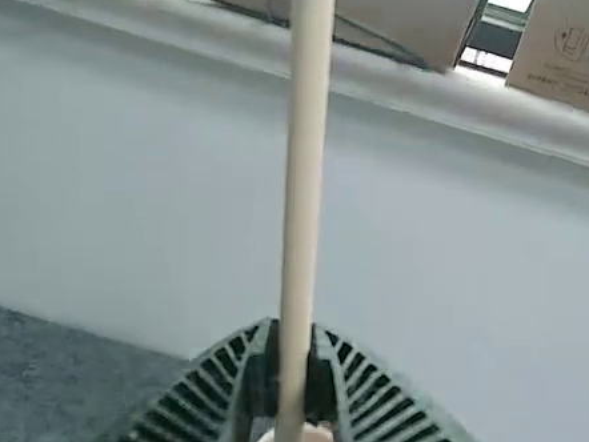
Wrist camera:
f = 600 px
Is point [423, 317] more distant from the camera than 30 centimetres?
yep
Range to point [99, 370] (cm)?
I'd estimate 46 centimetres.
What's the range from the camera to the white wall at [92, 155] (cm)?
That's 44 centimetres.
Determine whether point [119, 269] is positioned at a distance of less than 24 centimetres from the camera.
nope
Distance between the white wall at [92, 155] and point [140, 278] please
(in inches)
It's about 4 inches.
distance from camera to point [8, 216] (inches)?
Looks like 19 inches.
